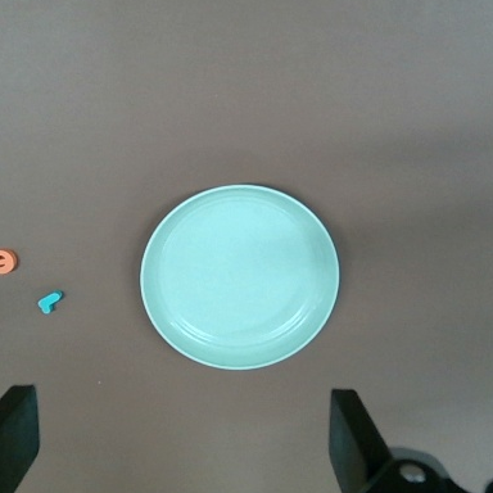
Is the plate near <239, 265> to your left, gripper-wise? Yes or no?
No.
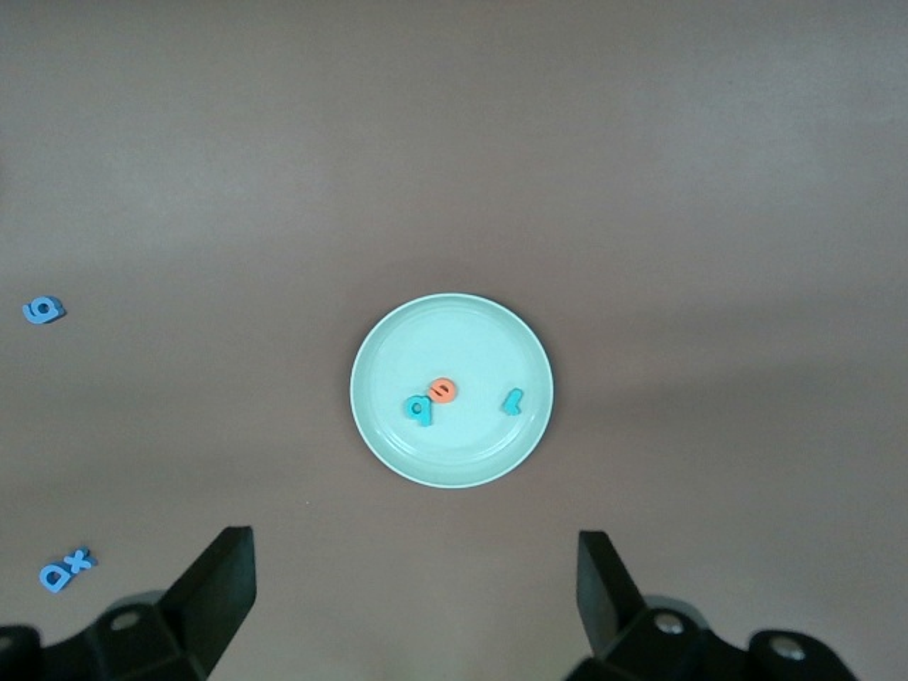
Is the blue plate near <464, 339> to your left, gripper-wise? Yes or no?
No.
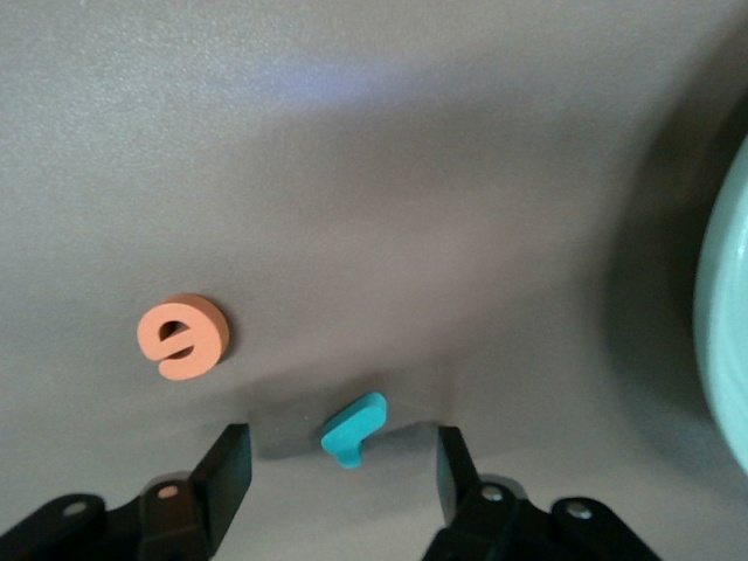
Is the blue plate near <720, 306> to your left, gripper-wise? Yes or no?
No.
